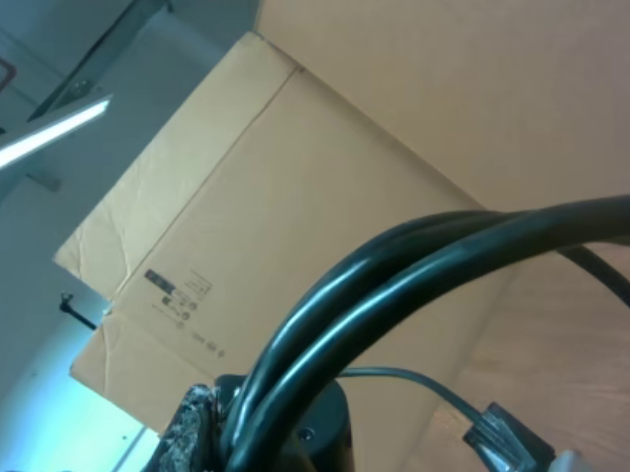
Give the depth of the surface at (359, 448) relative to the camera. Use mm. 1035mm.
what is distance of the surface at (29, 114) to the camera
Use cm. 328.3cm.
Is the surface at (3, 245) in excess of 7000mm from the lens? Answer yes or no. No.
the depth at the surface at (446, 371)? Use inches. 43.1in.
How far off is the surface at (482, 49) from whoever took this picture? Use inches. 27.6in.
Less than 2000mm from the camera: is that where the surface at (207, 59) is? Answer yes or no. No.
